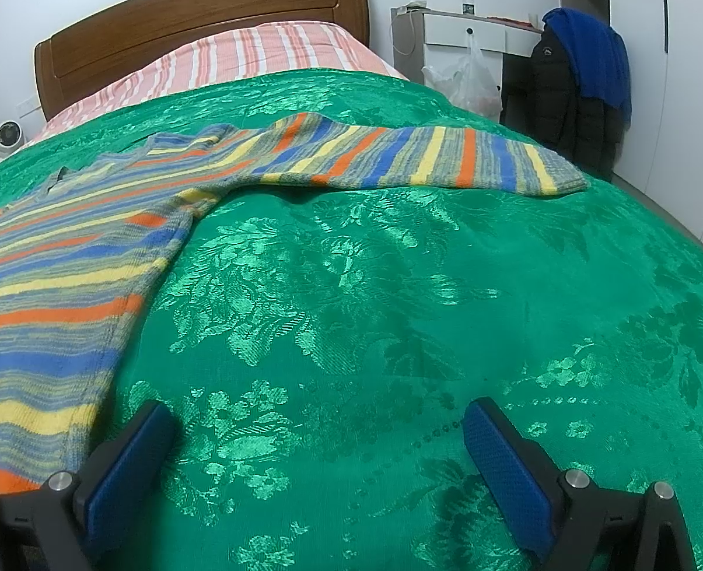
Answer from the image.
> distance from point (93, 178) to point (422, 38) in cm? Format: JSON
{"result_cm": 153.5}
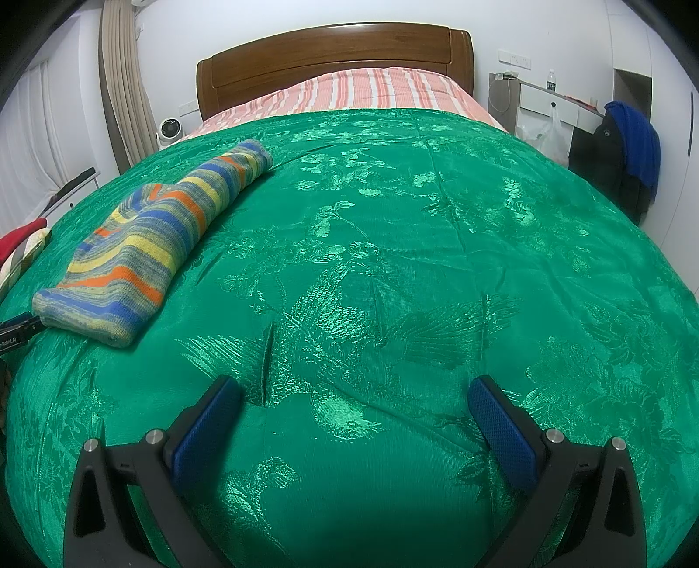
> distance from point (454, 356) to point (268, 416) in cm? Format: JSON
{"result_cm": 7.8}
